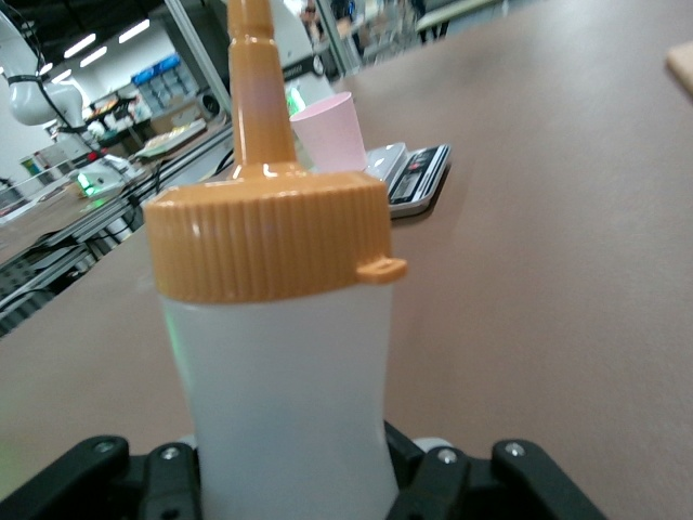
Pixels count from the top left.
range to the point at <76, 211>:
1464 mm.
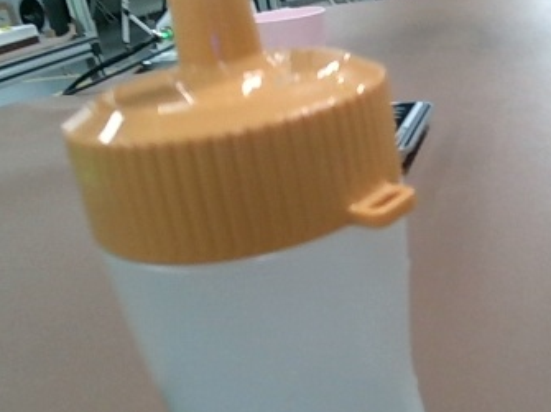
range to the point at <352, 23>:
1337 mm.
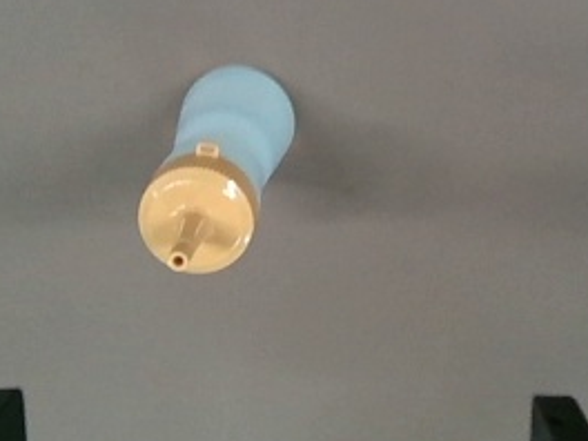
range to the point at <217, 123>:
437 mm.
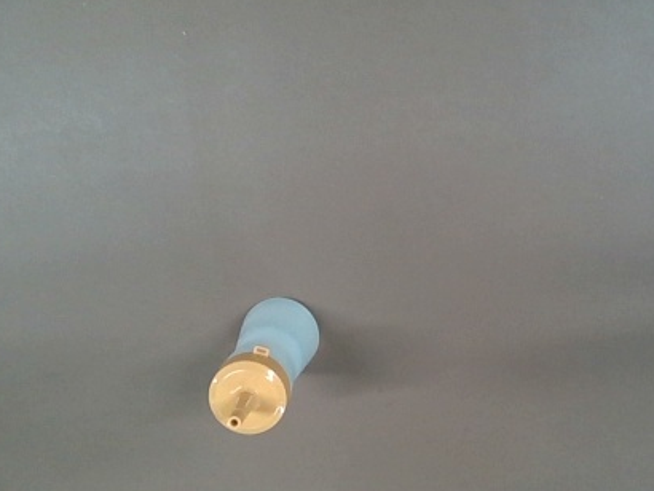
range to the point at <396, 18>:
527 mm.
